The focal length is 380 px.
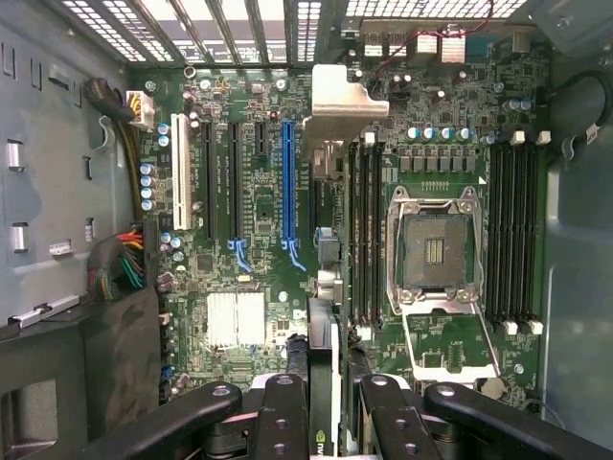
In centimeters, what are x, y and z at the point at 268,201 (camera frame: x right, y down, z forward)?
(-2.9, -2.5, 29.5)

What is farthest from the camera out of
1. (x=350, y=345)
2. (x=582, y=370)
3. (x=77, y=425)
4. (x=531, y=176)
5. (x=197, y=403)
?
(x=531, y=176)

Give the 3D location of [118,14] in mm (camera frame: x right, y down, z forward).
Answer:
(-103, -121, 206)

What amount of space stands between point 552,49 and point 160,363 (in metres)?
0.392

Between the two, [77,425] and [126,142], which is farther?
[126,142]

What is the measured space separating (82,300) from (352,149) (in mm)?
207

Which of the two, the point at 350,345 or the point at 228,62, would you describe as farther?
the point at 228,62

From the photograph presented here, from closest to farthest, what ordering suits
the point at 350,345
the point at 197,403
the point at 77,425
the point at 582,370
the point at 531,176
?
the point at 197,403, the point at 350,345, the point at 77,425, the point at 582,370, the point at 531,176

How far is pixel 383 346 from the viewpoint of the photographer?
305 mm

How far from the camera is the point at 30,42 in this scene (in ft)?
0.601

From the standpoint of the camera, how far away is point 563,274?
284 millimetres

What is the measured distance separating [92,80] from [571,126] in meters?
0.328

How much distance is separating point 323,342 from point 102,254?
166 millimetres

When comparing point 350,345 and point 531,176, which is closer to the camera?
point 350,345

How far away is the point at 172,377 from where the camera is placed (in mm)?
305

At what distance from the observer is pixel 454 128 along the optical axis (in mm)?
294

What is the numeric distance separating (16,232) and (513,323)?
0.327 metres

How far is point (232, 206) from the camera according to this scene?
0.962 ft

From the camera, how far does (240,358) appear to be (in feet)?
0.997

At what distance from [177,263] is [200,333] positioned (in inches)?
2.35

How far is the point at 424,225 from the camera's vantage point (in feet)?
0.977

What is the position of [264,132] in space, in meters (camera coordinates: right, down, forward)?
(-0.031, -0.077, 0.287)

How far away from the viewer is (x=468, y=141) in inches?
11.63
